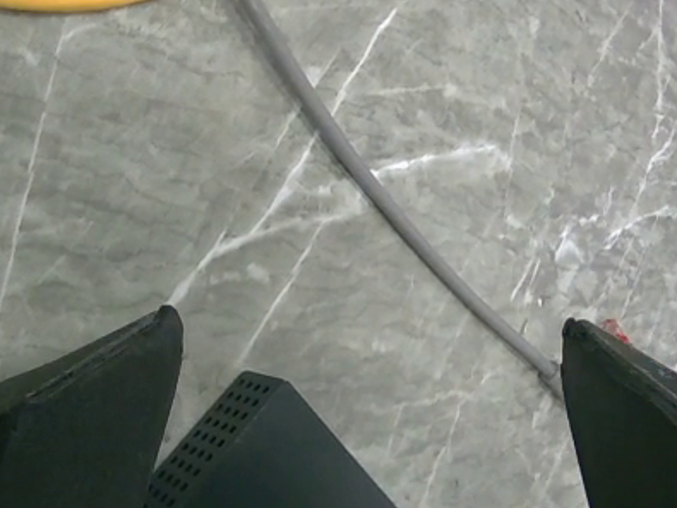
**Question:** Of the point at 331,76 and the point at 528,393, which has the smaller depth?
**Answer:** the point at 331,76

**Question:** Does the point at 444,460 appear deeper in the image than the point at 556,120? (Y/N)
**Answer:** N

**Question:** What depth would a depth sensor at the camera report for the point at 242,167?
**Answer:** approx. 22.4 cm

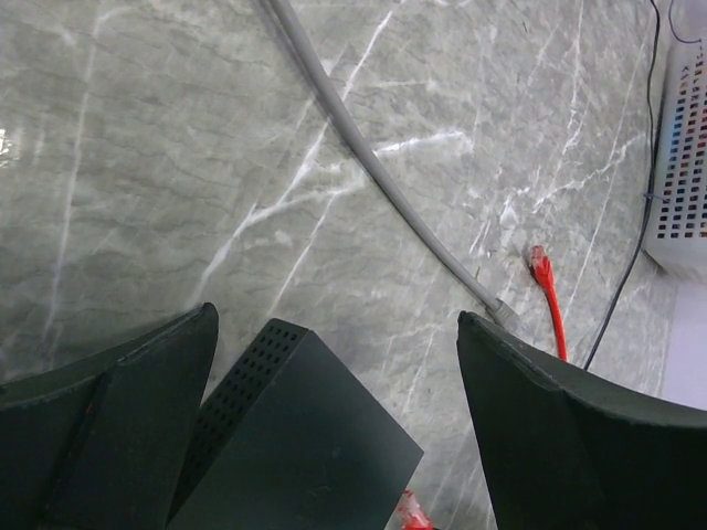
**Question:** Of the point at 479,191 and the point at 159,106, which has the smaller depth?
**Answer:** the point at 159,106

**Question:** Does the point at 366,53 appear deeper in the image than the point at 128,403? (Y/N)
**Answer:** Y

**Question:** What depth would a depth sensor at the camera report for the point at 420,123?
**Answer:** approx. 22.3 cm

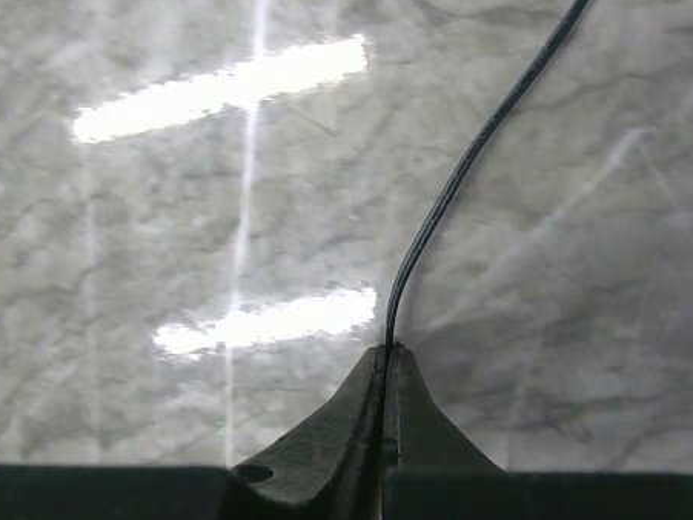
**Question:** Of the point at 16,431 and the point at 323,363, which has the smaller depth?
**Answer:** the point at 323,363

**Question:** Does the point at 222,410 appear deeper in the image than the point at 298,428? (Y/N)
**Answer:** Y

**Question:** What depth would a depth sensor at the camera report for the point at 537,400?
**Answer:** approx. 14.3 cm

